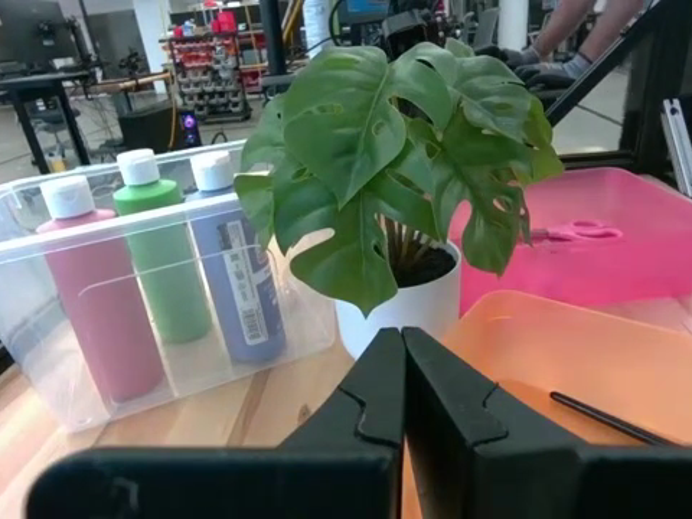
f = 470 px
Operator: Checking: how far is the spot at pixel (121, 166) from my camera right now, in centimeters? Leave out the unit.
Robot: 36.7
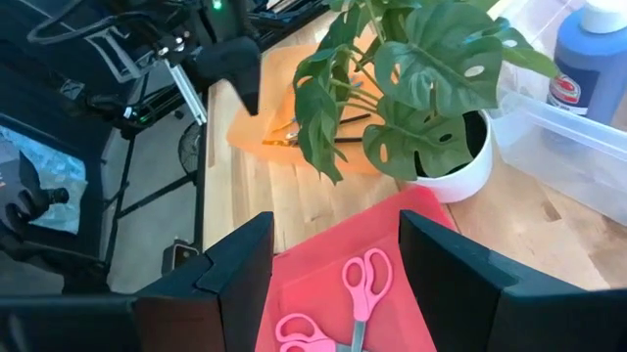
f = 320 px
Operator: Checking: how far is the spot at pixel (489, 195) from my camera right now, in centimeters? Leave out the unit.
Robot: 33.4
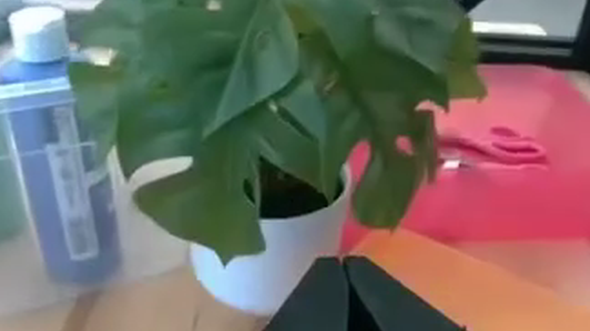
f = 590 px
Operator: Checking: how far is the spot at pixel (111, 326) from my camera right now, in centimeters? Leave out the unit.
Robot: 34.4
